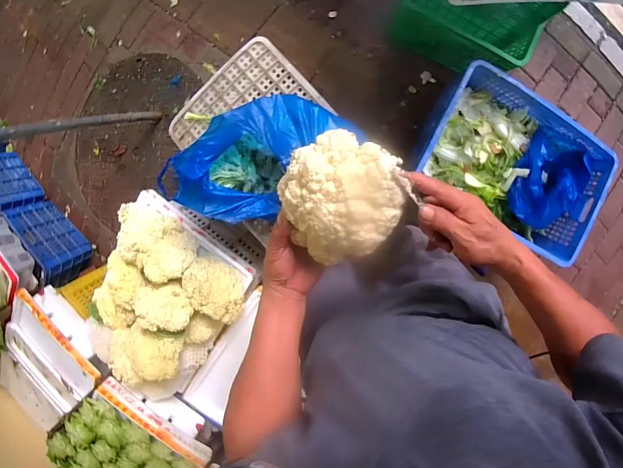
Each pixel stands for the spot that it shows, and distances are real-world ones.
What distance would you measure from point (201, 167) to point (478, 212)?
63.9cm

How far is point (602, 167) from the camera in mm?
895

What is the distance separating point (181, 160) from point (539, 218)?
1.064 metres

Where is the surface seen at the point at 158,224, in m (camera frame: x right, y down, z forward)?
(-0.455, -0.022, 1.019)

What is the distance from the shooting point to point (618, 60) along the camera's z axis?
3.435 feet

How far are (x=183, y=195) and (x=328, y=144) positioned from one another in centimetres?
55.1

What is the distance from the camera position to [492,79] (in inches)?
34.95

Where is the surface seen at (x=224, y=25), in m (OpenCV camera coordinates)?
(-0.378, -0.815, 1.274)

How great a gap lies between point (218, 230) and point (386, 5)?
3.278 ft

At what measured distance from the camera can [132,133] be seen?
141.9 cm

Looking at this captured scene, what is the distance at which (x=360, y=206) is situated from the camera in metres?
0.390

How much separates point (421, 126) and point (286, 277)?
0.980m

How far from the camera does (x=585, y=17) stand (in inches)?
40.55

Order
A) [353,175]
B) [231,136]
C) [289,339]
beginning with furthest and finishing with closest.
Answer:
[231,136]
[289,339]
[353,175]

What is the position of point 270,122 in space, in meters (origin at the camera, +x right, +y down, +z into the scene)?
(-0.095, -0.246, 0.792)

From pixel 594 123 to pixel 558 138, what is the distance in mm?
389

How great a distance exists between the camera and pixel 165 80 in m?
1.333

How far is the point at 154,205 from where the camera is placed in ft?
3.468

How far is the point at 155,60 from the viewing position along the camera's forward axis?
1.322 meters

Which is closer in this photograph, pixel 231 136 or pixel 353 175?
pixel 353 175

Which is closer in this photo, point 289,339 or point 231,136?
point 289,339

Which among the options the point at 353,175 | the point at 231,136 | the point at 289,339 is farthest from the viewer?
the point at 231,136
